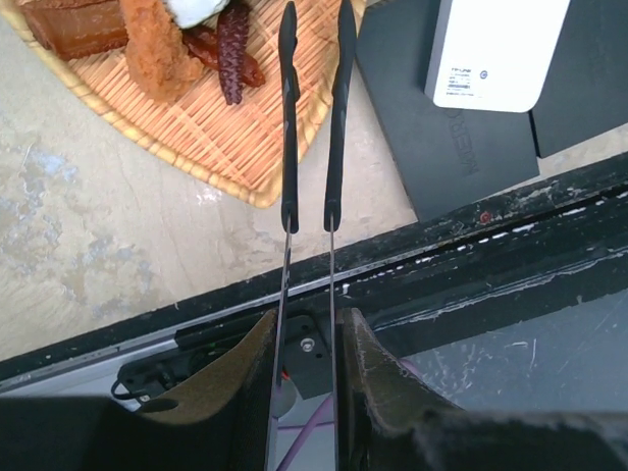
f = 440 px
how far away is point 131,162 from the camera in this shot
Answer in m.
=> Estimated at 0.332 m.
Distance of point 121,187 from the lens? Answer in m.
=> Approximately 0.342 m.
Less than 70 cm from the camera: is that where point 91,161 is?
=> Yes
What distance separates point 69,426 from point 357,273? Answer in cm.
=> They're about 37.7 cm apart.
